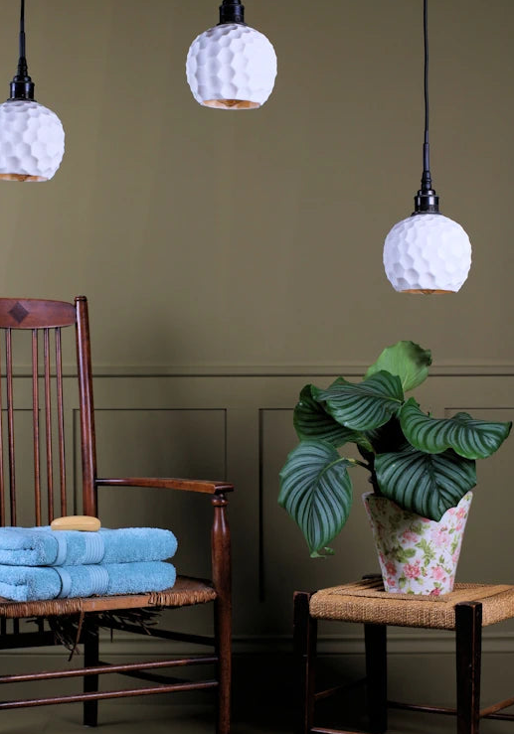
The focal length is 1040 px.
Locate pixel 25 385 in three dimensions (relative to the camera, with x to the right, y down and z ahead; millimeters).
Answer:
(-640, 52, 2872)

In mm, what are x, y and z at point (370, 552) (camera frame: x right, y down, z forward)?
(314, 515, 2878)

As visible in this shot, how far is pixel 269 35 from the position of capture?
9.60 feet

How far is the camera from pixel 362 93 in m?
2.93

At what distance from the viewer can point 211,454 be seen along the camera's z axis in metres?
2.87

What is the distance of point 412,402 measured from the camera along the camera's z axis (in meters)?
2.21

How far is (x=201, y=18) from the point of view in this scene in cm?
292

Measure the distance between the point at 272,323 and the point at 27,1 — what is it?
1122mm

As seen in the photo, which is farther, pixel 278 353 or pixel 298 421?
pixel 278 353

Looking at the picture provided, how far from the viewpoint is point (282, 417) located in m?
2.88

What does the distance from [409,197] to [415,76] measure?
335 mm

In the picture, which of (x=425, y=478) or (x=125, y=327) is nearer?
(x=425, y=478)

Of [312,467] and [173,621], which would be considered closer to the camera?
[312,467]

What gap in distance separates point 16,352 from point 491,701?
63.8 inches

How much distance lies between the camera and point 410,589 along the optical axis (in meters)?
2.27

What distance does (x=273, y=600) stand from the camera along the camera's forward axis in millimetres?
2859

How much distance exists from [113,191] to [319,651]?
4.58 feet

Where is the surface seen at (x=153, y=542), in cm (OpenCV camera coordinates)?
(-23, 39, 228)

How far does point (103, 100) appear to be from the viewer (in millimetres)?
2908

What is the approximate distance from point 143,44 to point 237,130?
35 centimetres

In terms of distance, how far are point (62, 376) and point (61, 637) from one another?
2.80ft
